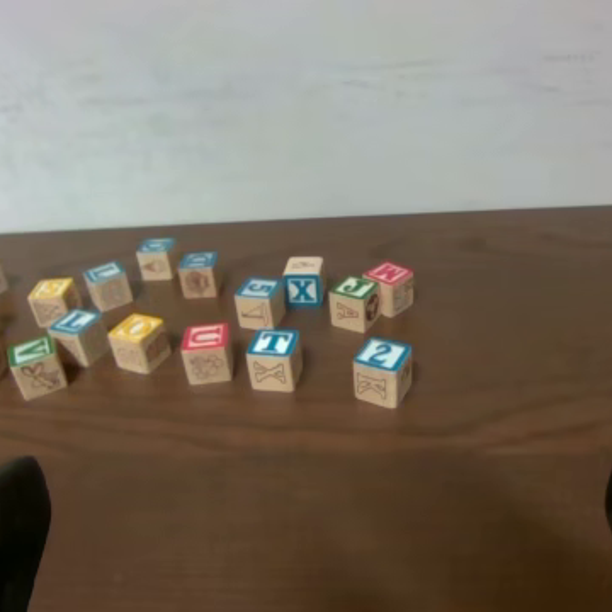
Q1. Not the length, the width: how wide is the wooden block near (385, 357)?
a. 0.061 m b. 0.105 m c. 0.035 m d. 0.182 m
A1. c

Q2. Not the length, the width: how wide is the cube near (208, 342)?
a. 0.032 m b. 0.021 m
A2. a

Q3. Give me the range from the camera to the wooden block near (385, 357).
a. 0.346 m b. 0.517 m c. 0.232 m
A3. a

